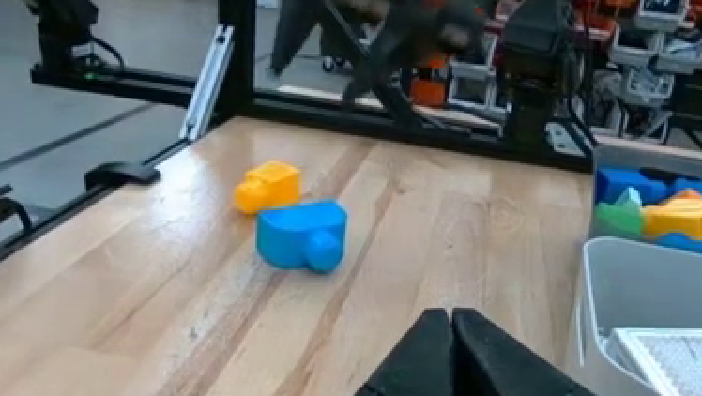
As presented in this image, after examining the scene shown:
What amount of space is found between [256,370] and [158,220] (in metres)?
0.20

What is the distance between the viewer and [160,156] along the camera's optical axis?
630mm

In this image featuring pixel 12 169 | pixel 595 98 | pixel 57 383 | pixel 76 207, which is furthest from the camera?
pixel 12 169

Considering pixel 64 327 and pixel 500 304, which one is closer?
pixel 64 327

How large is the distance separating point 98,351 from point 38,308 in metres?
0.06

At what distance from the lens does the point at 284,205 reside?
1.765 ft

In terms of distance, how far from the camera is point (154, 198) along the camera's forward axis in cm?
54.1

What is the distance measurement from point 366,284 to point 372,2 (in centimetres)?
20.0

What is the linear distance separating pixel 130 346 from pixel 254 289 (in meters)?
0.09

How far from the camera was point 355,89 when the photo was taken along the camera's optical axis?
1.367ft

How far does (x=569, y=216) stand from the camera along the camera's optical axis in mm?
584

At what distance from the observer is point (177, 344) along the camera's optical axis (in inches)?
14.19

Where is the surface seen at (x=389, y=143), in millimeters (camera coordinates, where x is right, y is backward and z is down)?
(47, -738, -65)

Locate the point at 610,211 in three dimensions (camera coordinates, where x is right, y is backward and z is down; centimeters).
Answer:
(18.9, -43.2, 1.0)

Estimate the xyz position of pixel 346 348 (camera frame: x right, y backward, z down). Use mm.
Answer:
(-2, -369, 92)

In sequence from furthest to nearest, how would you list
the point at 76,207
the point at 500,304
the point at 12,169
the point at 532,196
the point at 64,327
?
the point at 12,169
the point at 532,196
the point at 76,207
the point at 500,304
the point at 64,327

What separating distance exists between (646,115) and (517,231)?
196.1 cm

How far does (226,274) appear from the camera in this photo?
0.44 metres

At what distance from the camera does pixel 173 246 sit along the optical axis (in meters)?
0.47

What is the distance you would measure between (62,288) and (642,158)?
467mm

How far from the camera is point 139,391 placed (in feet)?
1.06

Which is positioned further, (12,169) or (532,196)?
(12,169)

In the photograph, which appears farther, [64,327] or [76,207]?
[76,207]
